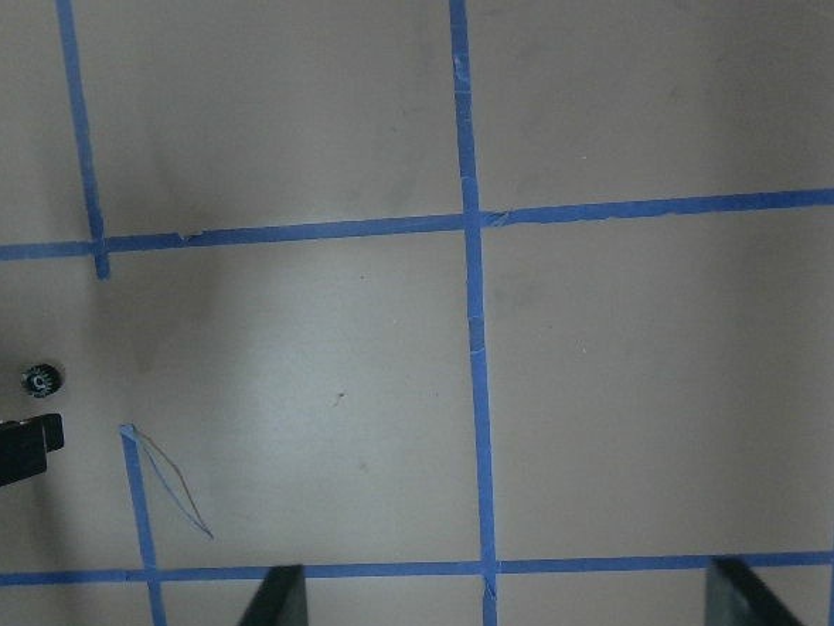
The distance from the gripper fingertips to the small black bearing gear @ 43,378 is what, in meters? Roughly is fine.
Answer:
roughly 0.41 meters
